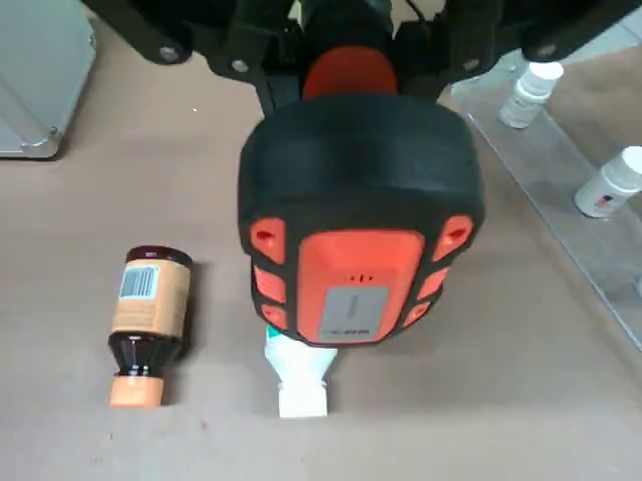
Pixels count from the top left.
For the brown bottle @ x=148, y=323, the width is 1.6 in.
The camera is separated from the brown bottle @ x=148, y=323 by 9.2 in.
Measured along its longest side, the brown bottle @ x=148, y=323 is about 3.8 in.
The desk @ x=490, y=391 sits 10.1 in from the camera.
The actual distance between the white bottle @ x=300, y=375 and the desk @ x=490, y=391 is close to 5.1 in.
